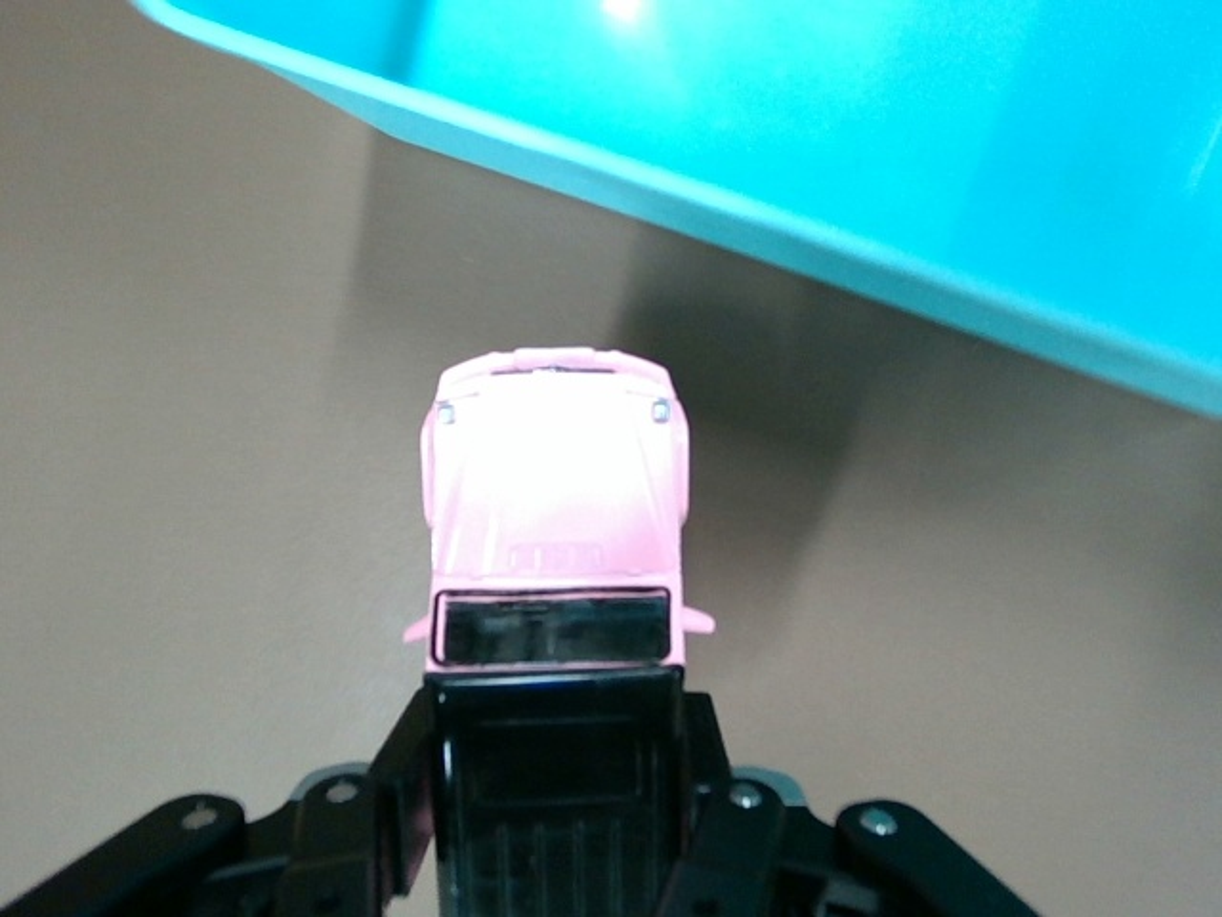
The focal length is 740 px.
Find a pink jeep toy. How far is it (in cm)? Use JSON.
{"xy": [554, 449], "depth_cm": 15.6}
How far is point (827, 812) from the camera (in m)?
0.269
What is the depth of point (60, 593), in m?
0.284
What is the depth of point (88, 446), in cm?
27.6
